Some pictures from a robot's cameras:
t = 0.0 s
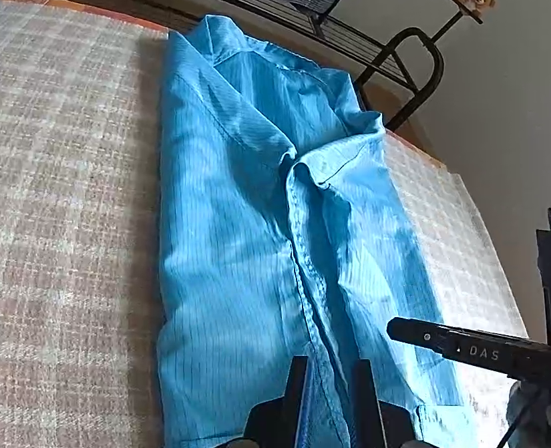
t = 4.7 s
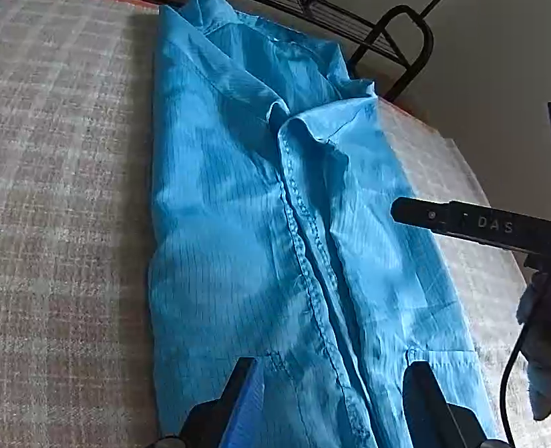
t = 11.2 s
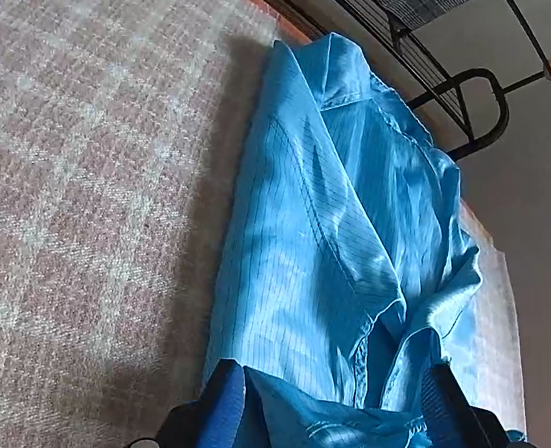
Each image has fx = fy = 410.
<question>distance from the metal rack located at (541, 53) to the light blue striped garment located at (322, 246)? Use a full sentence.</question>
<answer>The real-world distance between the metal rack located at (541, 53) and the light blue striped garment located at (322, 246) is approximately 98.8 cm.</answer>
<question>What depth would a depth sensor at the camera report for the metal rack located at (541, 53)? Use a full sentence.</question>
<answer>The z-distance from the camera to the metal rack located at (541, 53) is 84.9 cm.</answer>
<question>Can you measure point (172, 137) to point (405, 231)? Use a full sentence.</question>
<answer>The distance separating point (172, 137) and point (405, 231) is roughly 22.4 cm.</answer>
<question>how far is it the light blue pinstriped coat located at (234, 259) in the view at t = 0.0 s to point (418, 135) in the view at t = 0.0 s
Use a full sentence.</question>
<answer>The distance of the light blue pinstriped coat located at (234, 259) in the view at t = 0.0 s from point (418, 135) in the view at t = 0.0 s is about 150.0 cm.</answer>
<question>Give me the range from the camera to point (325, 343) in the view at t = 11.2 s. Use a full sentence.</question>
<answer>The estimated depth of point (325, 343) in the view at t = 11.2 s from the camera is 24.8 cm.</answer>
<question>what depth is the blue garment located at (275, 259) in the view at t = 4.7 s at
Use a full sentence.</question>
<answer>Along the camera's viewing axis, the blue garment located at (275, 259) in the view at t = 4.7 s is 32.9 cm out.</answer>
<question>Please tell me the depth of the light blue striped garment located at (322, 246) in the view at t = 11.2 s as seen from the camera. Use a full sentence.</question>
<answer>The light blue striped garment located at (322, 246) in the view at t = 11.2 s appears at a camera distance of 27.4 cm.</answer>
